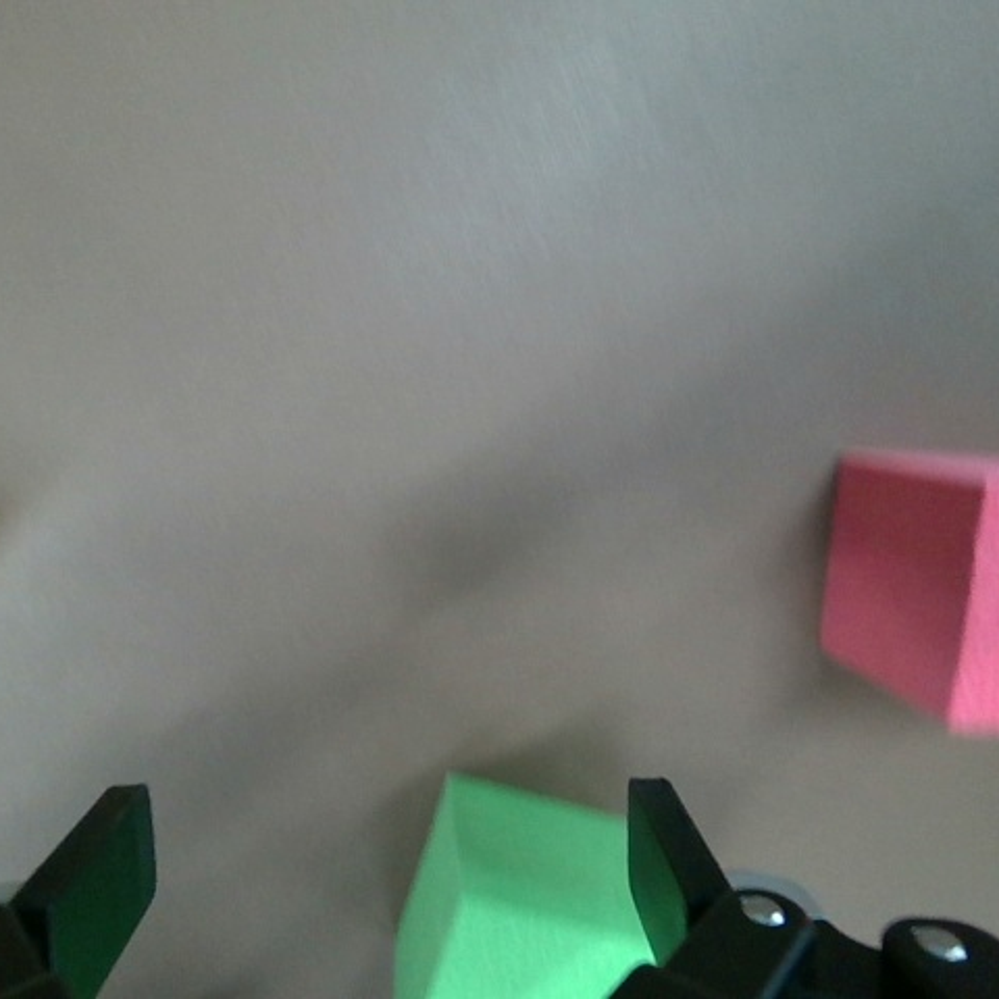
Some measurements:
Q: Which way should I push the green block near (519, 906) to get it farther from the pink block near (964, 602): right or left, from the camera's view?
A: left
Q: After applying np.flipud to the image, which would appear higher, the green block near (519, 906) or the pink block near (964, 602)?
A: the green block
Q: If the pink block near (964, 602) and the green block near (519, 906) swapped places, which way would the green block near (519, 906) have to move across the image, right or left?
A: right
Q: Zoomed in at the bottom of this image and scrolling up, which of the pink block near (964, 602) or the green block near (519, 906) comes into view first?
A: the green block
